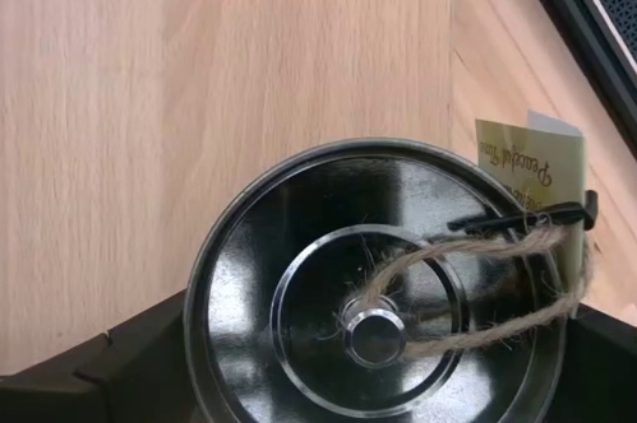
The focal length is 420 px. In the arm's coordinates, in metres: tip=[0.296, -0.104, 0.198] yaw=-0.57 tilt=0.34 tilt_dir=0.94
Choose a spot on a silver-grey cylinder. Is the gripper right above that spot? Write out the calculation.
Silver-grey cylinder: pixel (375, 340)
Where the gripper would land: (359, 297)
Offset right in the picture ≈ 0.000 m
Offset up in the picture ≈ -0.004 m
Picture right, in the arm's axes = (cos(yaw), sin(yaw)) = (cos(-0.57), sin(-0.57)) = (0.842, -0.540)
Picture up, in the arm's axes = (-sin(yaw), cos(yaw)) = (0.540, 0.842)
Move = offset right × picture right + offset up × picture up = 0.000 × (0.842, -0.540) + (-0.004) × (0.540, 0.842) = (-0.002, -0.003) m
Goal = tip + move = (0.296, -0.104) + (-0.002, -0.003) = (0.294, -0.107) m
Distance to move = √((-0.002)² + (-0.003)²) = 0.004 m
Lined up (within 0.02 m)? 0.004 < 0.02, so yes
